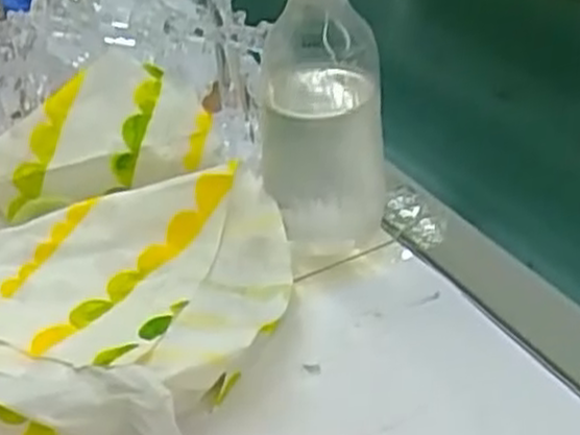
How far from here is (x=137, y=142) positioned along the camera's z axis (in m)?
0.50

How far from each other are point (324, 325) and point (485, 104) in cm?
26.9

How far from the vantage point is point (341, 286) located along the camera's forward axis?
0.47 m

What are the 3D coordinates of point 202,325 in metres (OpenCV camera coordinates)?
(-0.041, 0.051, 0.395)

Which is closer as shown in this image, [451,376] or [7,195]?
[451,376]

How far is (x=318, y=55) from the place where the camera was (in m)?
0.42

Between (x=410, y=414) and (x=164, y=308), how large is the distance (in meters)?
0.13

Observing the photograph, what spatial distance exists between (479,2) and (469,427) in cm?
68.6

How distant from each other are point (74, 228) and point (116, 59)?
0.12 metres

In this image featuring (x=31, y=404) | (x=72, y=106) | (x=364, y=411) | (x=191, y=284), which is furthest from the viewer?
(x=72, y=106)

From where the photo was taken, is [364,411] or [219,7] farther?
[219,7]

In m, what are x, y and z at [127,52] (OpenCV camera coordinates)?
(-0.102, -0.104, 0.527)

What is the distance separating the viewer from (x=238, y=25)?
530 mm

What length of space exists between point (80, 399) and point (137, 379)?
26 mm

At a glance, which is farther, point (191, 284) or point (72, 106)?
point (72, 106)

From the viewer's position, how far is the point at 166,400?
1.138 ft

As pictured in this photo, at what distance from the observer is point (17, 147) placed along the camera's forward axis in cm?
50.4

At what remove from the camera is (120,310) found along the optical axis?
0.41 meters

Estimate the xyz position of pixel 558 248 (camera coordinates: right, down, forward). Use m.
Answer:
(0.175, 0.020, 0.547)

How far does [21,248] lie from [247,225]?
0.402ft

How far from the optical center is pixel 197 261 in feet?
1.48

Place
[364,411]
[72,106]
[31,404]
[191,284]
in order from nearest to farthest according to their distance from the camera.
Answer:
[31,404] → [364,411] → [191,284] → [72,106]

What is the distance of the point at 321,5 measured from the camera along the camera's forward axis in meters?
0.41
